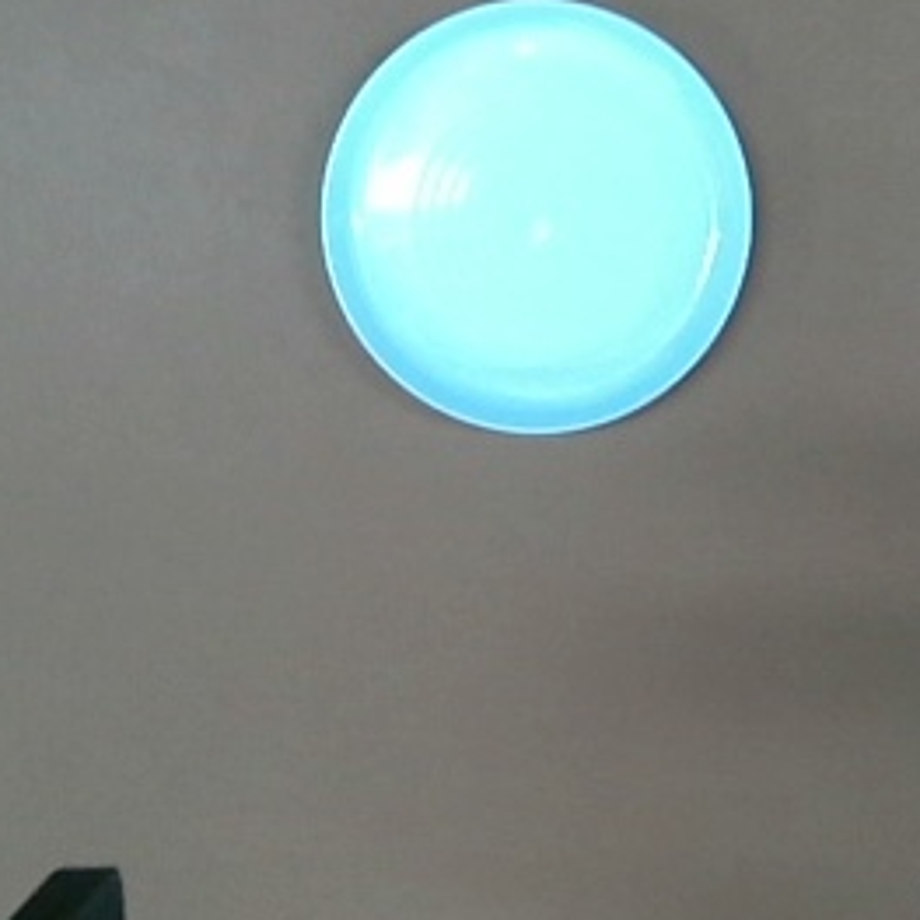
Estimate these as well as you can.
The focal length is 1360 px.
Planning a pinch grasp: is the empty blue plate narrower than the 10 centimetres finger gap?
Answer: nope
Guess how far the empty blue plate is from the lens. Give it in cm. Digits only.
Answer: 59.4
